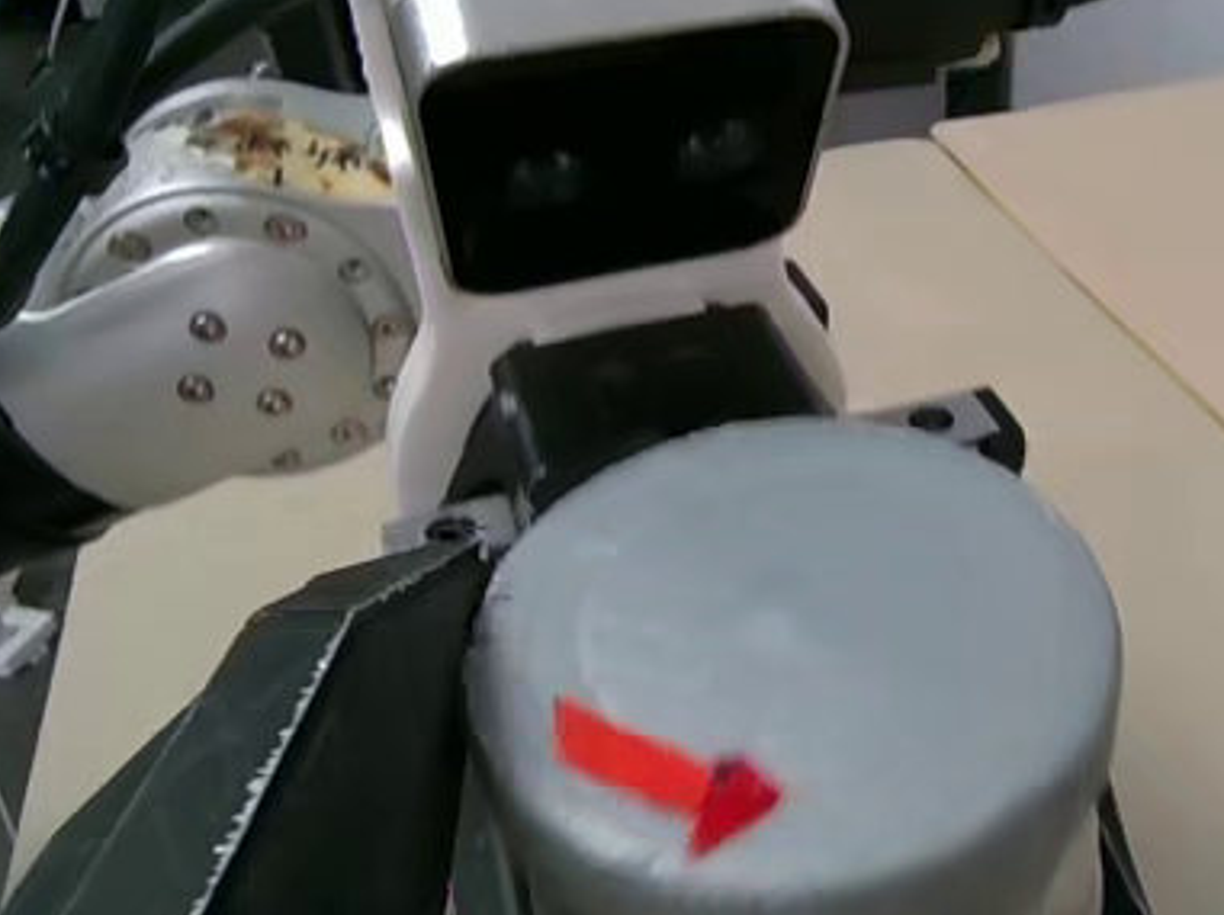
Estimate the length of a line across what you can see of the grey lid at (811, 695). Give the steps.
Real span ≈ 4.6 cm
Edges: (470, 695), (1116, 695)
Span in the image = 1116 - 470 = 646 px
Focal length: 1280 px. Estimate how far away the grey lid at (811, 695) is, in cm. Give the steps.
Distance = focal length * real span / span in the image = 1280 * 4.6 / 646 = 9.1 cm
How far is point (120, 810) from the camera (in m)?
0.062
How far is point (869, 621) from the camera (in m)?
0.092
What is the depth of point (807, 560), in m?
0.097
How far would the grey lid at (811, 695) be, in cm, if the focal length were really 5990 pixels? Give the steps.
Distance = focal length * real span / span in the image = 5990 * 4.6 / 646 = 42.7 cm
